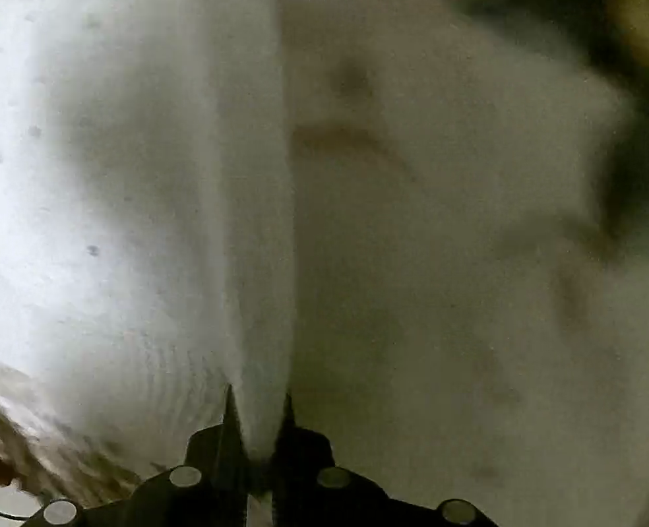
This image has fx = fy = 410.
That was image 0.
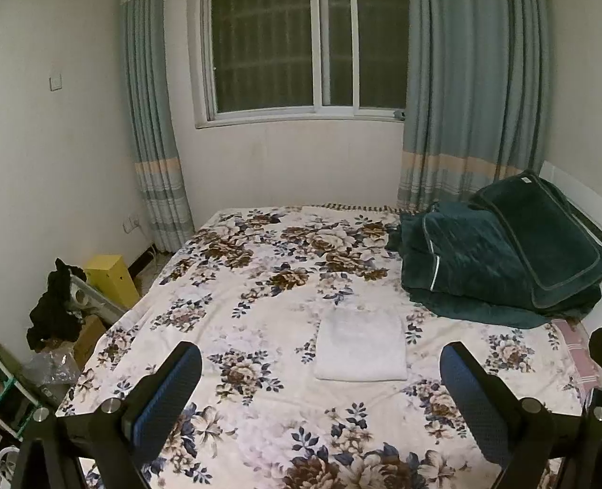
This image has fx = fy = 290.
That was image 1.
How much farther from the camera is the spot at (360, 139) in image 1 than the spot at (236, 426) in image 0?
1.488 m
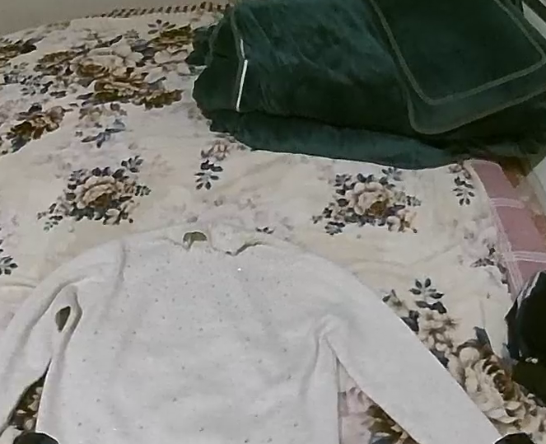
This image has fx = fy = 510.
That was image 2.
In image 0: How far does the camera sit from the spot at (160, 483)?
~0.068 m
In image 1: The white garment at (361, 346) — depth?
~0.773 m
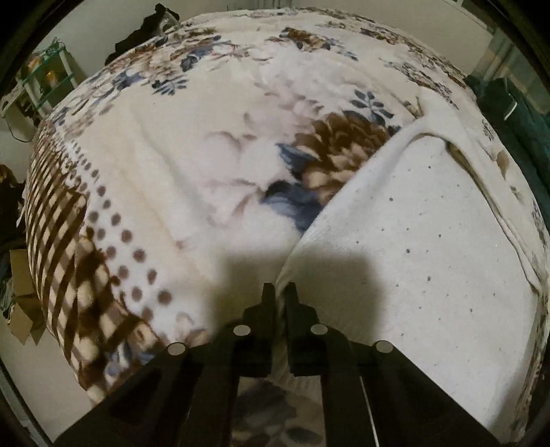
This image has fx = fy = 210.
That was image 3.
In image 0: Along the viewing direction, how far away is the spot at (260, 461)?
~0.085 m
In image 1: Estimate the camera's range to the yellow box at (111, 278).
~1.500 m
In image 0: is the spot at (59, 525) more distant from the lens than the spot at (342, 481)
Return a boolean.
False
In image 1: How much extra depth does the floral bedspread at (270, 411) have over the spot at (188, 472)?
~0.161 m
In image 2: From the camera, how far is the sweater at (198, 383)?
~0.717 m
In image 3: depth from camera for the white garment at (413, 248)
~0.142 m
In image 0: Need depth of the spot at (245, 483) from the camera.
~0.076 m
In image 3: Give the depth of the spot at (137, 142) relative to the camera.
~0.146 m
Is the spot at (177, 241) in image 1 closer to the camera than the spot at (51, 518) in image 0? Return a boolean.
False
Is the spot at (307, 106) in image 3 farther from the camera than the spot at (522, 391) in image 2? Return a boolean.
False
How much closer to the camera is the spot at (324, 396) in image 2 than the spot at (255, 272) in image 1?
0.412 m
